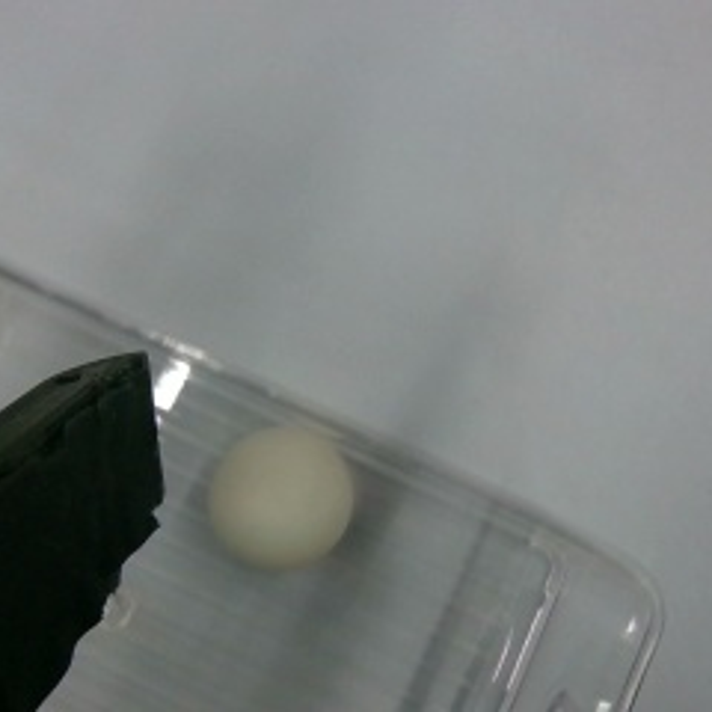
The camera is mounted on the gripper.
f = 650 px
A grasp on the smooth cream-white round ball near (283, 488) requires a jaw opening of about 41 mm.
